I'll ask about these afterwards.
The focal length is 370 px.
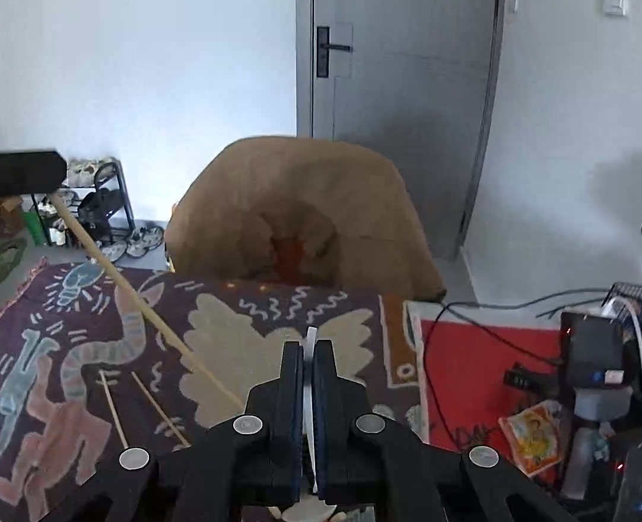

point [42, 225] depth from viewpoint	1.8 metres
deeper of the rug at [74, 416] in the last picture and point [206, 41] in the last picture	Point [206, 41] in the last picture
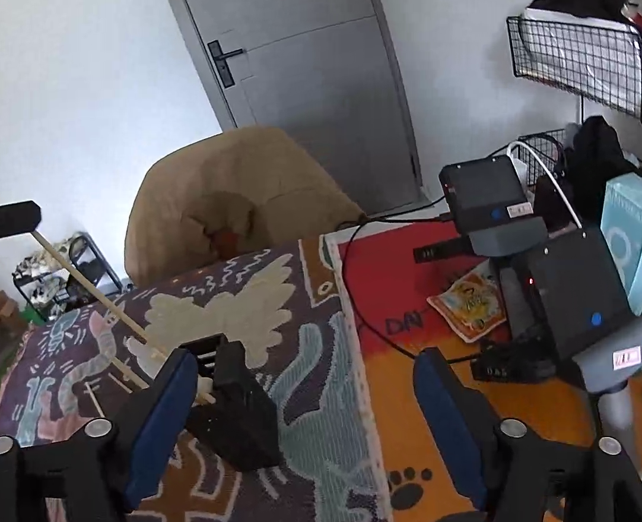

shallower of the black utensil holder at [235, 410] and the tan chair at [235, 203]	The black utensil holder
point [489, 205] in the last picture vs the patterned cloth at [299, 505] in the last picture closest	The patterned cloth at [299, 505] in the last picture
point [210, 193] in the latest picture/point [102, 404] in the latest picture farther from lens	Point [210, 193] in the latest picture
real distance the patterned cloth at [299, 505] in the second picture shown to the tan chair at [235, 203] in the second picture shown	0.6 metres
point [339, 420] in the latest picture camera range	0.3 metres
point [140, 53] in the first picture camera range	1.4 metres
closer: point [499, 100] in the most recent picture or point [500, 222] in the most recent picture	Point [500, 222] in the most recent picture
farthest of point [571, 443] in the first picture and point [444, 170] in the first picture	Point [444, 170] in the first picture
